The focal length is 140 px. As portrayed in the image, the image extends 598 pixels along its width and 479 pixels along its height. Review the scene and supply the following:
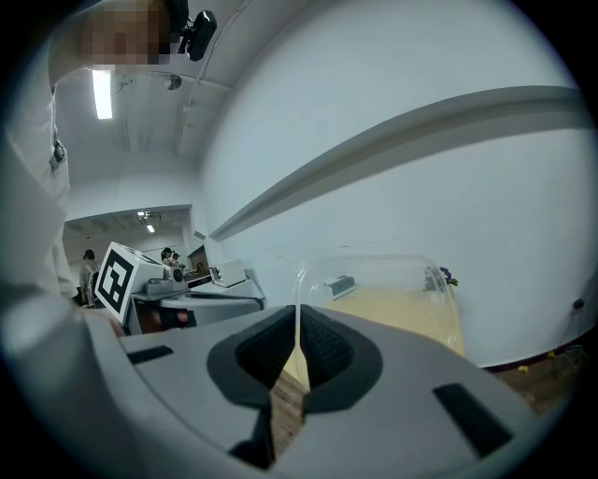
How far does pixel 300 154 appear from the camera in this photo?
729 millimetres

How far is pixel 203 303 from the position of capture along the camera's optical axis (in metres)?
0.12

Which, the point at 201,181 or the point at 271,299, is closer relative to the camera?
the point at 271,299

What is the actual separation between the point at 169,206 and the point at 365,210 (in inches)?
112.26

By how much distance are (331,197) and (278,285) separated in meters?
0.93

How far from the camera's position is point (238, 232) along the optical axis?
1.70 m

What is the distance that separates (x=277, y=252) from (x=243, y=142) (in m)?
1.06

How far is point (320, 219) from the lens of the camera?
2.963 feet

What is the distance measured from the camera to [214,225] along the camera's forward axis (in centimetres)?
189.2

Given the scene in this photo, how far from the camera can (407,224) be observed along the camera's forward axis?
0.57 metres

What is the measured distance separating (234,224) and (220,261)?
97.1 centimetres

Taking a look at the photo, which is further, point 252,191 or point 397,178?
point 252,191

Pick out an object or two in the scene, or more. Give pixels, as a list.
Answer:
- lid (393, 300)

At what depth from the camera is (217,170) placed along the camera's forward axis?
1.61 metres

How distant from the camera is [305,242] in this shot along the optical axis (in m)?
1.01

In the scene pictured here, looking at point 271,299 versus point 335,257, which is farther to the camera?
point 271,299

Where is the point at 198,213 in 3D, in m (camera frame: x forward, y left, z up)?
(2.236, 1.803, 0.435)

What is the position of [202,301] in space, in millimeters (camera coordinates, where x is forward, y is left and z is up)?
(119, 96, -64)
